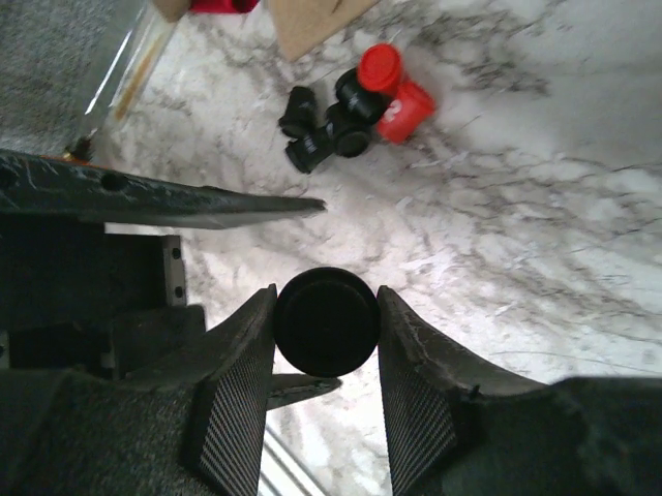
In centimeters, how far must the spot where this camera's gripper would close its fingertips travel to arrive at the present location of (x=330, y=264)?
22.9

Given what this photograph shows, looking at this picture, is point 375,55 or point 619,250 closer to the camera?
point 619,250

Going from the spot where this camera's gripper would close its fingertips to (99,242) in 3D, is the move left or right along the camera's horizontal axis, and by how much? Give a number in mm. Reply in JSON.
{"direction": "left", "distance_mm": 90}

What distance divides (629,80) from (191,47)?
459 mm

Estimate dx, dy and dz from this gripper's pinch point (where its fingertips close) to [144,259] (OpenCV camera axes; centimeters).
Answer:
(-8.8, -1.3, 5.2)

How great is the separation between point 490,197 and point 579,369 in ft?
0.436

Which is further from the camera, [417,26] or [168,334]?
[417,26]

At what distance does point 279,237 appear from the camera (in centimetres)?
41.2

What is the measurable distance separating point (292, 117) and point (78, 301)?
0.859 feet

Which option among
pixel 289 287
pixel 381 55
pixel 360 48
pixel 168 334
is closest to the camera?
pixel 289 287

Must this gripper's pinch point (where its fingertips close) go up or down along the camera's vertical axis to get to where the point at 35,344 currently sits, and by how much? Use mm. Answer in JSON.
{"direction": "down", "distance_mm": 19}

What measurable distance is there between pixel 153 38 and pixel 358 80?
1.133 ft

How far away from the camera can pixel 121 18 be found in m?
0.544

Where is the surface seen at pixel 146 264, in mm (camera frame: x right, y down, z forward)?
(-93, 7, 201)

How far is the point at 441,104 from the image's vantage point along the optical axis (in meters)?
0.327

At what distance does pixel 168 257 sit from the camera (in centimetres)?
20.3

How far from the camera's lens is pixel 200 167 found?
0.481m

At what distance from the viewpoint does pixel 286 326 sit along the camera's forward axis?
4.47 inches

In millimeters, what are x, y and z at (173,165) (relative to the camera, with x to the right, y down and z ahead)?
(-201, -106, 509)

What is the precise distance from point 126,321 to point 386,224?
0.228 m

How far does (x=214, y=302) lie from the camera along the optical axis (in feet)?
1.507

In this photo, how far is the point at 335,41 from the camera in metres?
0.384

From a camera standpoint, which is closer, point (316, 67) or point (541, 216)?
point (541, 216)

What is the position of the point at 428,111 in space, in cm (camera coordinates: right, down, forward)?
(7.4, -10.7, 31.2)

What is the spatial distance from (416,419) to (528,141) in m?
0.296

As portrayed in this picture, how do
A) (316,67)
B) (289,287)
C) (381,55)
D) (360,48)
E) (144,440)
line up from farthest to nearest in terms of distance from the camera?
(316,67)
(360,48)
(381,55)
(289,287)
(144,440)

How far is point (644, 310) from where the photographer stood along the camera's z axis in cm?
25.2
